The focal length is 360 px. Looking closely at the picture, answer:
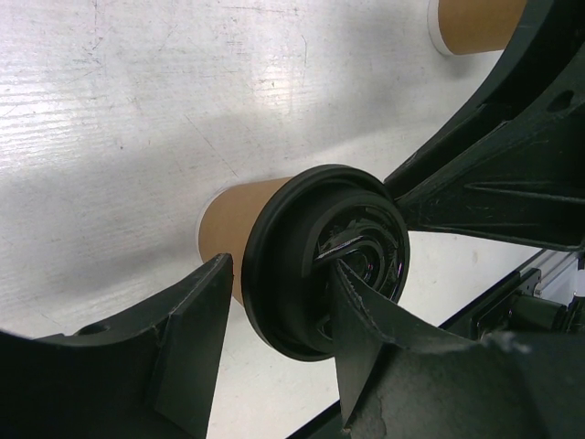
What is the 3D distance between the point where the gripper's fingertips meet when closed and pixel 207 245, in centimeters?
6.8

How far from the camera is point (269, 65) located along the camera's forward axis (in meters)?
0.236

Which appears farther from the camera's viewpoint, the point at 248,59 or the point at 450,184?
the point at 248,59

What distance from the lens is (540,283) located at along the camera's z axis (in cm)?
57.0

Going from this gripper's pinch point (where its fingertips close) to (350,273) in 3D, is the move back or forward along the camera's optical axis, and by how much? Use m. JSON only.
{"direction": "back", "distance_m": 0.028}

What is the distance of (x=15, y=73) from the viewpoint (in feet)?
0.526

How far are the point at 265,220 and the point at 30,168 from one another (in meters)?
0.119

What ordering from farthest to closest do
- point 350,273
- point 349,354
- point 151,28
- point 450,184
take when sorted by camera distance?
1. point 151,28
2. point 450,184
3. point 350,273
4. point 349,354

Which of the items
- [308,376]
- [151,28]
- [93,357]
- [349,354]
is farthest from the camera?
[308,376]

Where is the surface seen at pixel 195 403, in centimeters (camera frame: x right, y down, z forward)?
(-2.6, 5.0, 9.9)

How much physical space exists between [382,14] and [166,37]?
18.5cm

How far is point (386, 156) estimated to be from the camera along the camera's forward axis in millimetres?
317

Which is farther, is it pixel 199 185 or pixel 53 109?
pixel 199 185

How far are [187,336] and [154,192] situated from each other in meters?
0.133

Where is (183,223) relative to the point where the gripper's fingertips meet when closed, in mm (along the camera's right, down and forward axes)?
(-59, -17, 66)

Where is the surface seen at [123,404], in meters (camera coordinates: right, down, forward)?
(-0.028, 0.031, 0.061)

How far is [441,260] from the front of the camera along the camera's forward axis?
1.285 feet

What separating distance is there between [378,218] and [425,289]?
258mm

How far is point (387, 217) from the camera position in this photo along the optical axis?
6.30 inches

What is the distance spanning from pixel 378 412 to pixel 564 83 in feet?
0.460

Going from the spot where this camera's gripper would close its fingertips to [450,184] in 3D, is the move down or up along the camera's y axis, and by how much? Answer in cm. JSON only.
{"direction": "up", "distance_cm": 3.5}

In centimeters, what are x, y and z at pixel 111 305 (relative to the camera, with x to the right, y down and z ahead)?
(-9.9, 4.5, 19.7)

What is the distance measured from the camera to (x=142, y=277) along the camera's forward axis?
205mm

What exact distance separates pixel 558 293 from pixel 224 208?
0.696 metres

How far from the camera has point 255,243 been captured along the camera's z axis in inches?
5.53

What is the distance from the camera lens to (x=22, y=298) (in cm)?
17.3
